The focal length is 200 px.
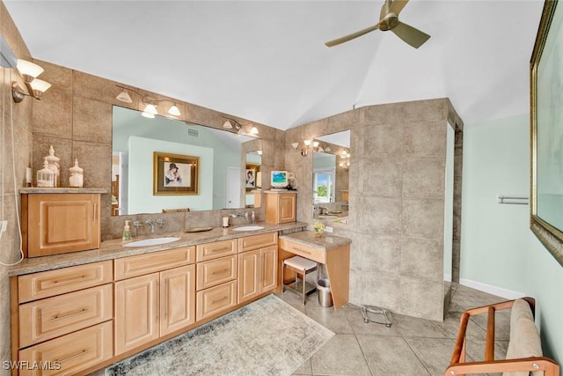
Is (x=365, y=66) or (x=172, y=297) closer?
(x=172, y=297)

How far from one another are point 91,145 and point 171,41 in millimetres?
1243

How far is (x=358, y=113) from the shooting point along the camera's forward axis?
257 cm

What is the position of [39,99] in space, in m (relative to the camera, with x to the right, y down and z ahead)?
(-1.82, -0.67, 1.49)

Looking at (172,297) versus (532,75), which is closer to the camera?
(532,75)

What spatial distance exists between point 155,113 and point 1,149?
1269 mm

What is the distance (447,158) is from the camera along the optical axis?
237 centimetres

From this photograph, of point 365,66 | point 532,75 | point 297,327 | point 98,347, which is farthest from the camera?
point 365,66

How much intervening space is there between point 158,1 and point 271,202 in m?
2.49

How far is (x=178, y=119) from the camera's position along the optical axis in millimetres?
2453

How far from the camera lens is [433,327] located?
2115 mm

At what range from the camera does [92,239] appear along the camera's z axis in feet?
5.49

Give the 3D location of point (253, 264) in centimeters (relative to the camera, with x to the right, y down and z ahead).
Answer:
(-35, 96, 249)

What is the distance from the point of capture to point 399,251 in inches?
91.7

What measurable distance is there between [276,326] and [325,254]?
919 mm

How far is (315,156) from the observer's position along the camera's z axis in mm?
3154

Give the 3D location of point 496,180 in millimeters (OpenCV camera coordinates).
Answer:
(2979, -97, 2754)

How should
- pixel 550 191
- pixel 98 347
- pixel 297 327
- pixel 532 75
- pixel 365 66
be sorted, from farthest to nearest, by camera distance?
1. pixel 365 66
2. pixel 297 327
3. pixel 98 347
4. pixel 532 75
5. pixel 550 191

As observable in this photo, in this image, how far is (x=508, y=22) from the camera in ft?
5.74

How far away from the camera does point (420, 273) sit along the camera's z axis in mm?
2236

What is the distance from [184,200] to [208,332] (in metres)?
1.49

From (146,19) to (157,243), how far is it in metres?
1.98

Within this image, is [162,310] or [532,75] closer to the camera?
[532,75]
